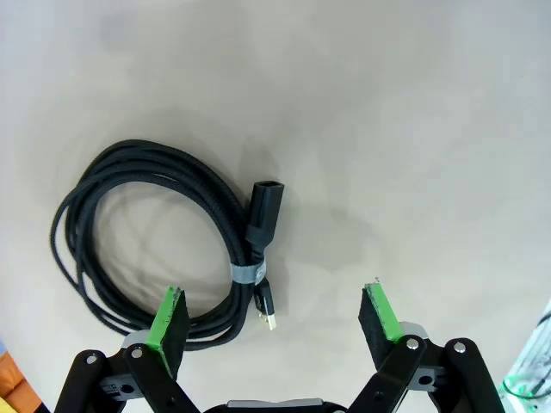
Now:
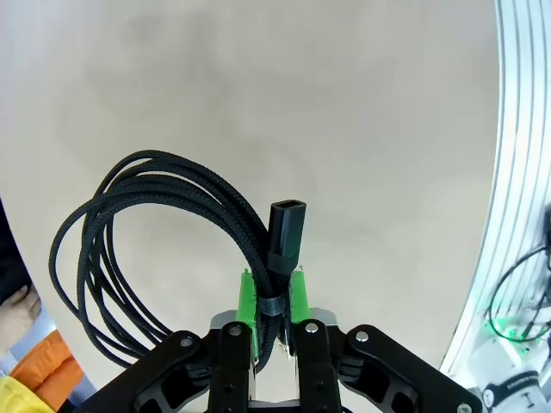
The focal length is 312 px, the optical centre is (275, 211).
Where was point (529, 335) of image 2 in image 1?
[539, 392]
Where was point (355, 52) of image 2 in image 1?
[447, 70]
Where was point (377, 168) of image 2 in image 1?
[449, 243]
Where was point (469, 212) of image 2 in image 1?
[535, 294]
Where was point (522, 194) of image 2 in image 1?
out of view
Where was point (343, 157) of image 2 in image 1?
[407, 226]
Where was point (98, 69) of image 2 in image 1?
[51, 58]
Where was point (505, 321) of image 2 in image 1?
[516, 377]
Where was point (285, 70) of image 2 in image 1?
[340, 81]
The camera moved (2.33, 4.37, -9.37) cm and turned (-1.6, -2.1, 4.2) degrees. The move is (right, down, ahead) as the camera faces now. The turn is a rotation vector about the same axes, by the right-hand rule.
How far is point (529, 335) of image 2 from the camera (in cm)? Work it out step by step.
Match in image 1: (539, 392)
Lens distortion: too large to triangulate
Estimated depth ~ 43.5 cm
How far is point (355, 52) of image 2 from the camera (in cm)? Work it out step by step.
Match in image 1: (447, 70)
Lens distortion: too large to triangulate
Estimated depth ~ 21.9 cm
